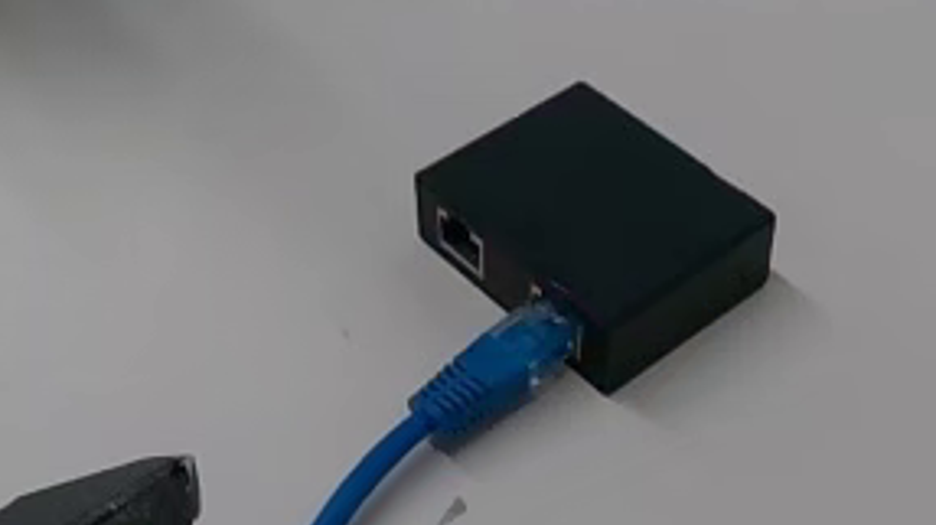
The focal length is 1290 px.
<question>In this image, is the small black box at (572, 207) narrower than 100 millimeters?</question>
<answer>Yes.</answer>
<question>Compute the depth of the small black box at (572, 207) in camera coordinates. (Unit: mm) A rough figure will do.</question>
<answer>Approx. 241 millimeters.</answer>
